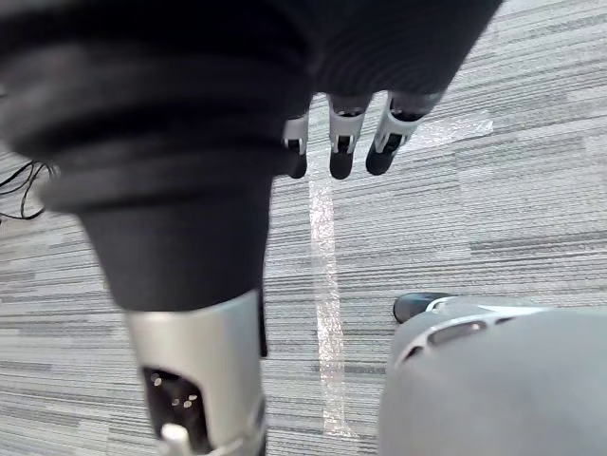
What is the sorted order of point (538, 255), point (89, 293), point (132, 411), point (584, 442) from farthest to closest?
1. point (89, 293)
2. point (132, 411)
3. point (538, 255)
4. point (584, 442)

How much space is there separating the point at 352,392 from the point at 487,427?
1.549 ft

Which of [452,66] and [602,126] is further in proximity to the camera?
[602,126]

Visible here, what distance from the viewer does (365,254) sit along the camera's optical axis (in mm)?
623

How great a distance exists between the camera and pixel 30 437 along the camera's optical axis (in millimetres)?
852

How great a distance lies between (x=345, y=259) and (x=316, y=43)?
1.955 feet

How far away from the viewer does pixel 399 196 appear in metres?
0.626

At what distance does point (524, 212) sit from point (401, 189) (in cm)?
22.5

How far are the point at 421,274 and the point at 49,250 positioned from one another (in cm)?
124.1

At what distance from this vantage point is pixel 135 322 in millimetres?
57

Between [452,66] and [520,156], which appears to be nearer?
[452,66]

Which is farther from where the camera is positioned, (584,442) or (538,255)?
(538,255)

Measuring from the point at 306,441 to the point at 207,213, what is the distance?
2.189 ft

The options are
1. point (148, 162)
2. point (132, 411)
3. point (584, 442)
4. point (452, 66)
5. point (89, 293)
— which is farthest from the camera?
point (89, 293)

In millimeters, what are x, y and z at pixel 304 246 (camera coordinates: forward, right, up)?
(679, 23, -18)

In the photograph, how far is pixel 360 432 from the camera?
546 millimetres

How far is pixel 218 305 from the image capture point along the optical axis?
0.055 meters

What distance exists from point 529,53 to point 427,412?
77.5 cm

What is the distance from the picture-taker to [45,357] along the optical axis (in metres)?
0.913

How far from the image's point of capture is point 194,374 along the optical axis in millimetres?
56

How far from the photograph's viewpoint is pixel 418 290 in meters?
0.570

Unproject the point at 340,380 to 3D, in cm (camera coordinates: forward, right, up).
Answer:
(58.2, 9.1, -28.6)

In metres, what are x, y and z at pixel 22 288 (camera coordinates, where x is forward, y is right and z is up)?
(1.053, -1.007, -0.182)
